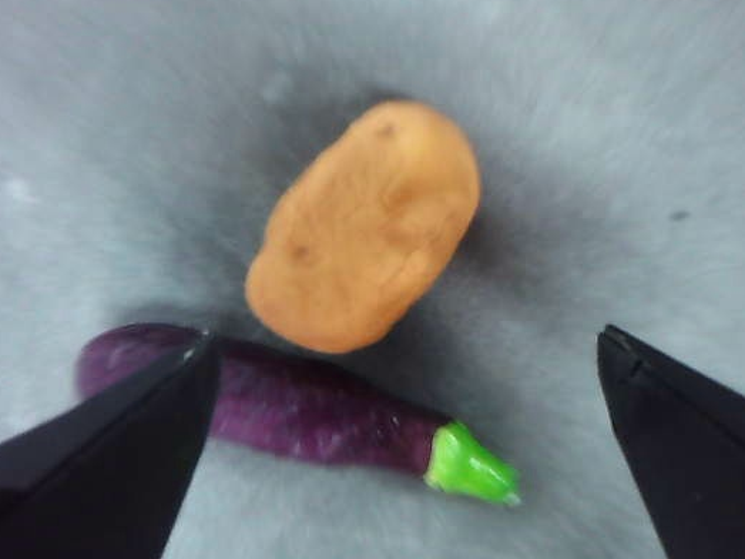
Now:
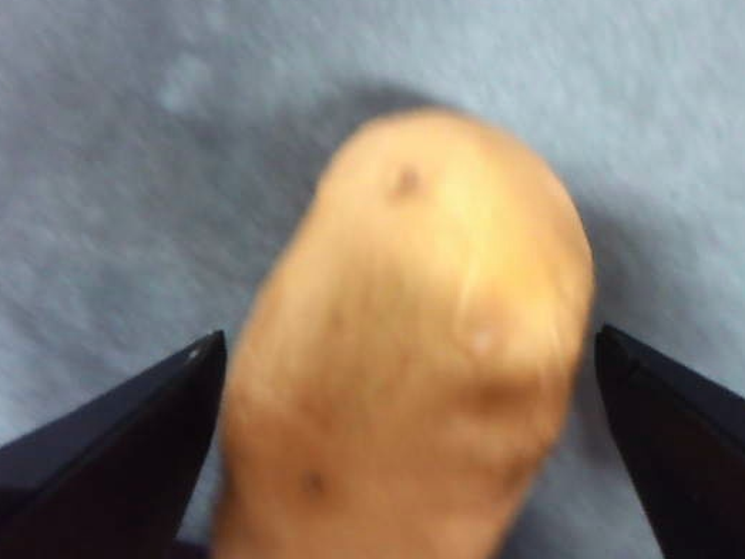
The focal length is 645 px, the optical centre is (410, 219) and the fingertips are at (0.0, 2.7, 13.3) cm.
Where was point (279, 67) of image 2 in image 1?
[331, 79]
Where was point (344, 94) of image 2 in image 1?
[365, 95]
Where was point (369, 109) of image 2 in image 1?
[379, 103]
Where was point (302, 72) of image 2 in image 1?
[343, 82]
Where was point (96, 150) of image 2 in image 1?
[223, 120]
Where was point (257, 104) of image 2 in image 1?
[316, 99]
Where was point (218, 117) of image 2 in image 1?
[293, 105]
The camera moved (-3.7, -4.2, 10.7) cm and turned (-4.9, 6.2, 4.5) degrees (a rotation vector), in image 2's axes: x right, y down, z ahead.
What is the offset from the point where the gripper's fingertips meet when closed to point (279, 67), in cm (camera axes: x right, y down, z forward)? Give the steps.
In image 1: (331, 79)
Lens distortion: small
Without the rotation = (331, 79) rotated by (4.9, -6.2, -4.5) degrees = (243, 26)
Parallax in y = 26 - 67 = -41 px
Pixels from centre = 26 - 219 = -193 px
Depth = (focal length * move down - pixels from centre * move ahead) / parallax = (645 * (-4.2) - (-193) * 10.7) / (-41) = (-2709 - (-2065.1)) / (-41) = -643.9 / (-41) = 15.7 cm
Right of the camera = (x - centre x) * depth / focal length = (279 - 410) * 15.7 / 645 = -3.2 cm
Down from the camera = (y - centre y) * depth / focal length = (67 - 219) * 15.7 / 645 = -3.7 cm
From the fingertips = (right, down, depth) - fingertips = (-3.2, -3.7, 15.7) - (0.0, 2.7, 13.3) = (-3.2, -6.4, 2.4) cm
Between the fingers? no
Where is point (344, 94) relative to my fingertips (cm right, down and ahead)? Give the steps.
In image 1: (365, 95)
Lens distortion: small
Without the rotation = (365, 95) rotated by (4.9, -6.2, -4.5) degrees = (280, 41)
Parallax in x = 280 - 344 = -64 px
Pixels from centre = 280 - 410 = -130 px
Depth = (focal length * move right - pixels from centre * move ahead) / parallax = (645 * (-3.7) - (-130) * 10.7) / (-64) = (-2386.5 - (-1391)) / (-64) = -995.5 / (-64) = 15.6 cm
Right of the camera = (x - centre x) * depth / focal length = (344 - 410) * 15.6 / 645 = -1.6 cm
Down from the camera = (y - centre y) * depth / focal length = (94 - 219) * 15.6 / 645 = -3.0 cm
From the fingertips = (right, down, depth) - fingertips = (-1.6, -3.0, 15.6) - (0.0, 2.7, 13.3) = (-1.6, -5.7, 2.3) cm
Between the fingers? no
